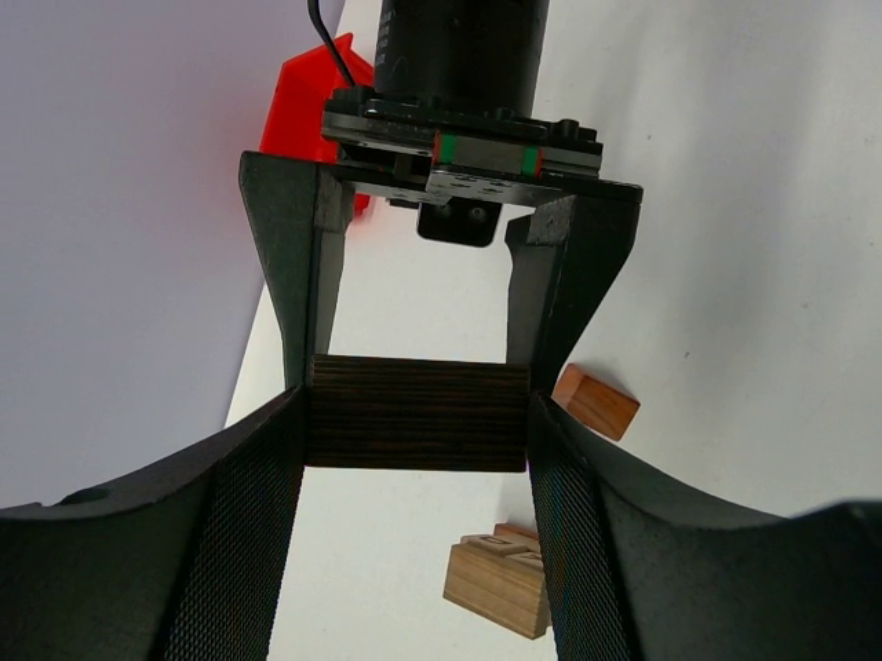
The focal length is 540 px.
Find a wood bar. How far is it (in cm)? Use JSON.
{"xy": [381, 412], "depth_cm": 14.5}
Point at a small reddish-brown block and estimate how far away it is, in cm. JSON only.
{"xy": [604, 409], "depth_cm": 34.8}
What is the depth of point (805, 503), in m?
0.283
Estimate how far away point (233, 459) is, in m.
0.095
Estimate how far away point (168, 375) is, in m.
0.590
